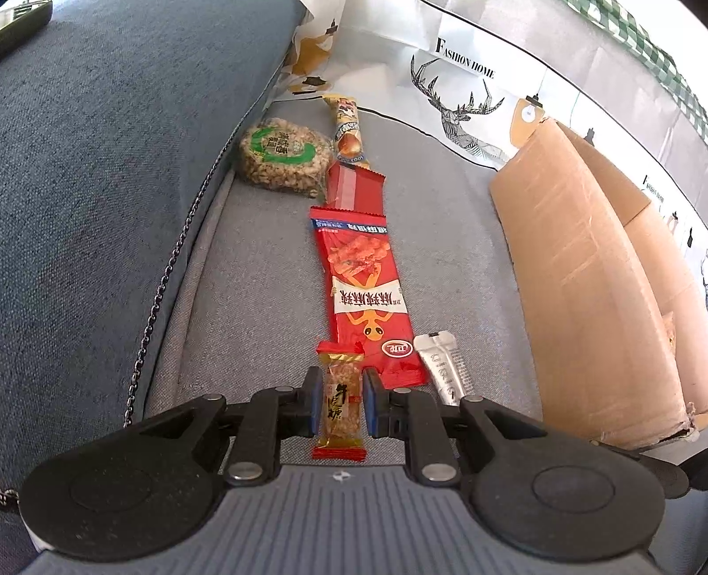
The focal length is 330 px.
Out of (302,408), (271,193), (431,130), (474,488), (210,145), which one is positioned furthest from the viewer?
(431,130)

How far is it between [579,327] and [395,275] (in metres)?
0.159

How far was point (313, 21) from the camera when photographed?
12.13 inches

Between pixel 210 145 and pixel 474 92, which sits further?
pixel 474 92

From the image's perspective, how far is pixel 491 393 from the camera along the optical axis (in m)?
0.230

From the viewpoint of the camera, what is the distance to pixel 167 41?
0.105 metres

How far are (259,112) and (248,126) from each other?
0.056m

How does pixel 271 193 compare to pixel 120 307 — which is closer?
pixel 120 307

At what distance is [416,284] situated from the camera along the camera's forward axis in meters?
0.262

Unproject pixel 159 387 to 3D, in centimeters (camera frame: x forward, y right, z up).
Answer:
(16.0, -10.5, -5.2)

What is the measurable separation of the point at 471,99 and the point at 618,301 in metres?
0.465

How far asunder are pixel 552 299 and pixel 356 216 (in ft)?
0.621

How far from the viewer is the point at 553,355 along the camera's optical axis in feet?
0.781

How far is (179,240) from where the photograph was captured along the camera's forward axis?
0.172 m

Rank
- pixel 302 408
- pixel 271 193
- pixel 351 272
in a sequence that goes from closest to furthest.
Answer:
pixel 302 408, pixel 351 272, pixel 271 193

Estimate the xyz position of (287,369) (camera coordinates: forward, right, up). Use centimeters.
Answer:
(19.8, -3.5, -4.5)

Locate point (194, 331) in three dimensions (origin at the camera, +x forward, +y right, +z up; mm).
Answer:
(191, -94, -23)

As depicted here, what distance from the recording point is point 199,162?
0.176 metres

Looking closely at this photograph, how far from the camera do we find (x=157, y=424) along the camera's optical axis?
7.2cm

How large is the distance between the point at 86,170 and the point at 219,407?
86mm

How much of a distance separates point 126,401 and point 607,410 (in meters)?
0.295

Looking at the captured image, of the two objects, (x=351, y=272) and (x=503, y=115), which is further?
(x=503, y=115)

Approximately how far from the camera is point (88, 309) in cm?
8.5
